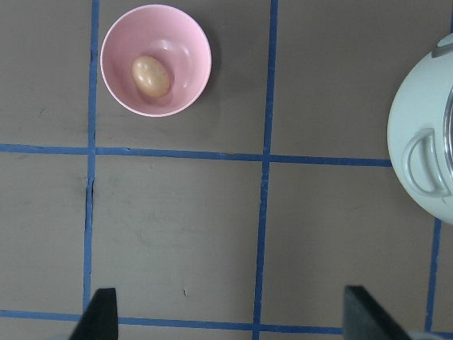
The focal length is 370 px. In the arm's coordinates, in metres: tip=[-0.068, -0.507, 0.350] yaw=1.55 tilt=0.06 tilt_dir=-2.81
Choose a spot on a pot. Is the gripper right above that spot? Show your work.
Pot: pixel (419, 128)
Spot straight below the gripper: (213, 192)
Offset right in the picture ≈ 0.227 m
Offset up in the picture ≈ 0.081 m
Picture right, in the arm's axes = (cos(yaw), sin(yaw)) = (cos(1.55), sin(1.55)) = (0.021, 1.000)
Picture up, in the arm's axes = (-sin(yaw), cos(yaw)) = (-1.000, 0.021)
Move = offset right * picture right + offset up * picture up = 0.227 * (0.021, 1.000) + 0.081 * (-1.000, 0.021) = (-0.076, 0.229) m
New position = tip + move = (-0.068, -0.507) + (-0.076, 0.229) = (-0.144, -0.278) m
Distance to move = sqrt((-0.076)^2 + 0.229^2) = 0.241 m
Lined up (within 0.02 m)? 0.241 >= 0.02, so no
